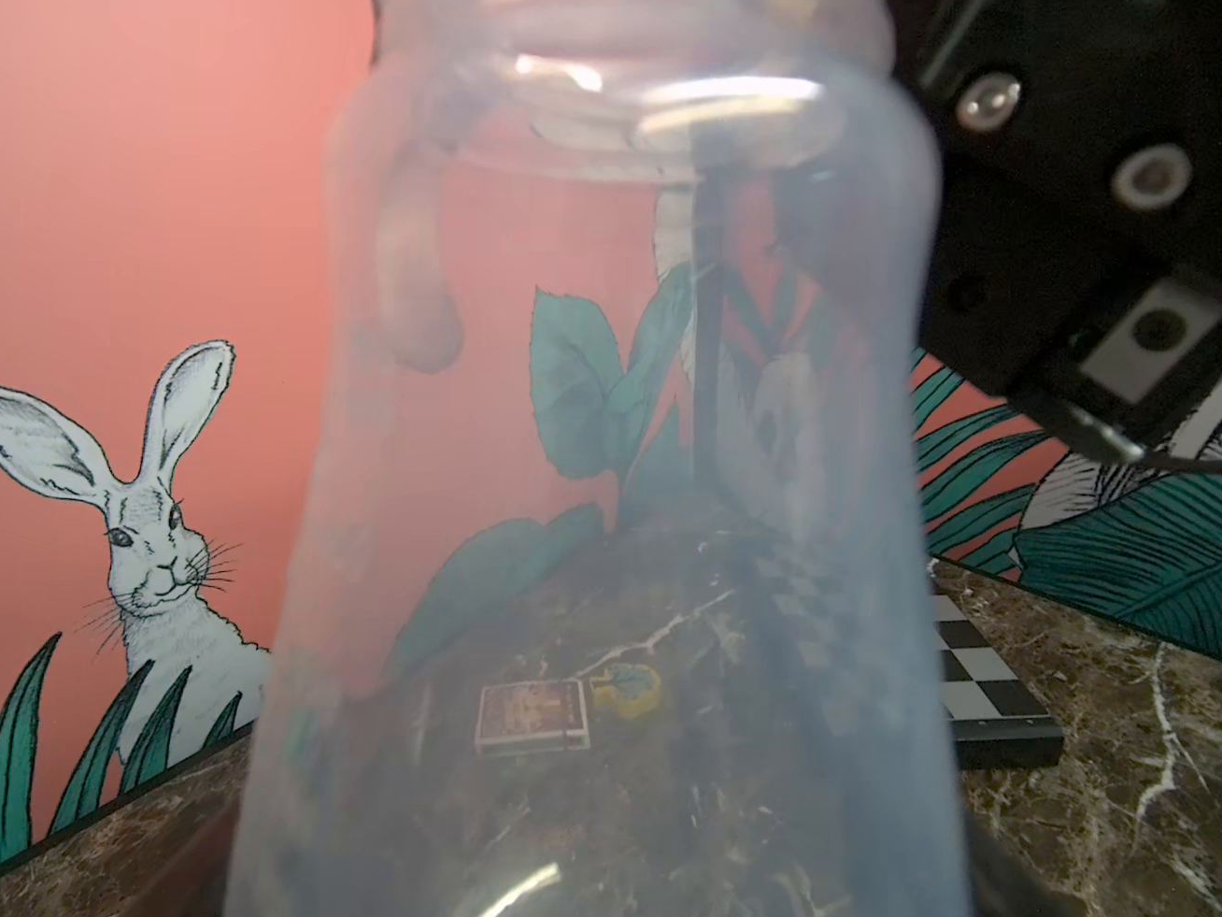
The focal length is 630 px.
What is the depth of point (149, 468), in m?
0.449
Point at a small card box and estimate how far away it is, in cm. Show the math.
Location: (530, 720)
Endpoints: (477, 721), (585, 712)
Apparent size = √((585 − 477)² + (721 − 712)²) = 108 px
Physical size ≈ 1.5 cm
Depth = focal length × physical size ÷ apparent size = 630 × 1.5 ÷ 108 = 8.8 cm
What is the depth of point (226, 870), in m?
0.076
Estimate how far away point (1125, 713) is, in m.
0.464
